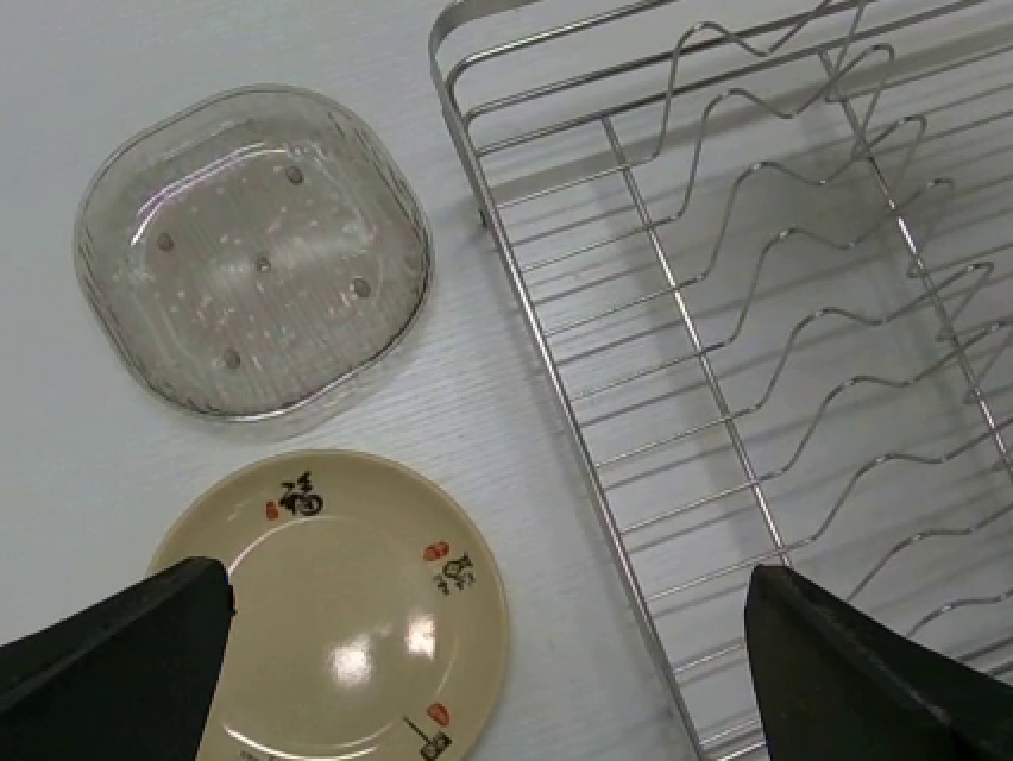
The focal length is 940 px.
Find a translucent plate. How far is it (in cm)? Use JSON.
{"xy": [255, 246], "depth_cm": 41.8}
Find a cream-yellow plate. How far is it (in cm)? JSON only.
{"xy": [367, 650], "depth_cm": 39.1}
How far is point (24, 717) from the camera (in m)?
0.091
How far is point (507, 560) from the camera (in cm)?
40.4
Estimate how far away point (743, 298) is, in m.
0.430
